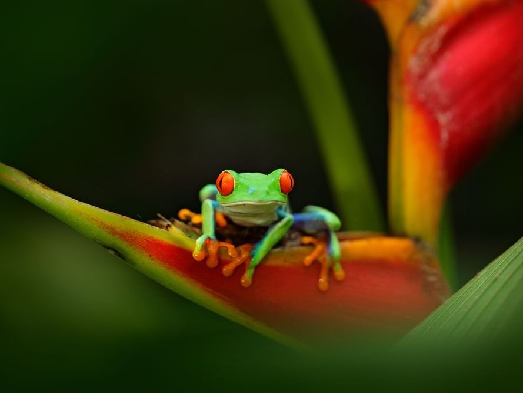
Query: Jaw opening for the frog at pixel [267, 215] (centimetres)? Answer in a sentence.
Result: I'd put it at 4.2 cm.
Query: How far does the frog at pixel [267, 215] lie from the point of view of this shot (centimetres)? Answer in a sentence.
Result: It's roughly 25.6 cm from the lens.
